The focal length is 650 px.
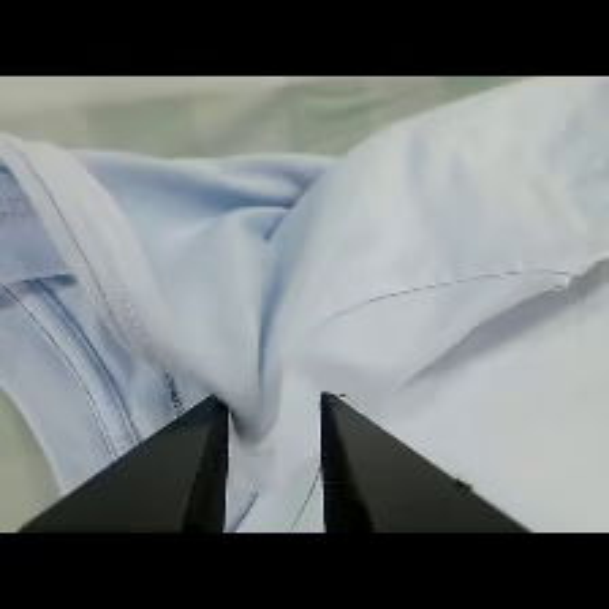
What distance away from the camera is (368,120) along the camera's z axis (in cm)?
27.7

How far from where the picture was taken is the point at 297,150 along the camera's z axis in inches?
10.37

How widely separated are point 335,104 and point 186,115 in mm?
65

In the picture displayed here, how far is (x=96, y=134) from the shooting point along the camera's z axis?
0.229 metres

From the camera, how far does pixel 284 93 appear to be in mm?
259

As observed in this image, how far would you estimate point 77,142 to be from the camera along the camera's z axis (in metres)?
0.226

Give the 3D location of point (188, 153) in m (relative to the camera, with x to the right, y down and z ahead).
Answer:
(-0.035, -0.060, 0.243)

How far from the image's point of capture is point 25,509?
8.83 inches

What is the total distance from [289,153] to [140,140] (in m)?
0.060

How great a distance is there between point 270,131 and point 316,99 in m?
0.026

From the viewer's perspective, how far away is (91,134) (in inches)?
8.99

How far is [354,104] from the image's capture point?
27.4 centimetres

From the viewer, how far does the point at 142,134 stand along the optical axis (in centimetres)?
23.6

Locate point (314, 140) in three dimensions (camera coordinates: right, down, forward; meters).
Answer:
(0.012, -0.071, 0.266)

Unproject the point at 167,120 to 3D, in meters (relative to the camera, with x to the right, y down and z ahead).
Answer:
(-0.043, -0.071, 0.240)
